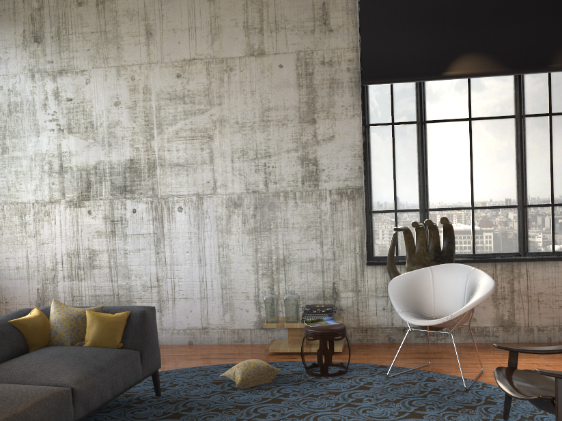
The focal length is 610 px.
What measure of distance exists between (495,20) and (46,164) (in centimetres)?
573

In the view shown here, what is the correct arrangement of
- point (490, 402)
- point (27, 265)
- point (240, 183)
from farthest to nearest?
point (27, 265) → point (240, 183) → point (490, 402)

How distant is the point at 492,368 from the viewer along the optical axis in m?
5.79

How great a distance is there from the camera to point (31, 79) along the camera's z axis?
789 centimetres

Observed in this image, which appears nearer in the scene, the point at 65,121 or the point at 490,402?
the point at 490,402

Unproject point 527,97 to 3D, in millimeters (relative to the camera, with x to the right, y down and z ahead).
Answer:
(2833, -1293, 6965)

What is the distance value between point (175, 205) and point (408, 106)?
3.07 meters

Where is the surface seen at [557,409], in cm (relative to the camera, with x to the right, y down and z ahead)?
(165, 119, 354)

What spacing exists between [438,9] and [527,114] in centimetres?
159

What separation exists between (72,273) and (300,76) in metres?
3.81

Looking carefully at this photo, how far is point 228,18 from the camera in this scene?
7.45m

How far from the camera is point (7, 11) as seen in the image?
7.94 m

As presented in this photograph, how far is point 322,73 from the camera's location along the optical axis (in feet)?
23.8

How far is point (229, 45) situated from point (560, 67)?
3803 mm

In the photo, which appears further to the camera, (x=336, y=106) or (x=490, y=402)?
(x=336, y=106)

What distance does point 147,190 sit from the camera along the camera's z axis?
7624mm

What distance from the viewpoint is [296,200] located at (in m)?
7.31

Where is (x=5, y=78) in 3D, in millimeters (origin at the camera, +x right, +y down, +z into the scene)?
(-3544, -1702, 7948)

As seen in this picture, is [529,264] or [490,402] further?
[529,264]

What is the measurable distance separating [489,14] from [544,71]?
2.96 ft

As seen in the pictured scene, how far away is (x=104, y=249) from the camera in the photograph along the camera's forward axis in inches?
304

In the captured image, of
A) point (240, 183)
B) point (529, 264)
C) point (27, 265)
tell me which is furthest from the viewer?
point (27, 265)

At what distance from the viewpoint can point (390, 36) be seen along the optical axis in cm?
712
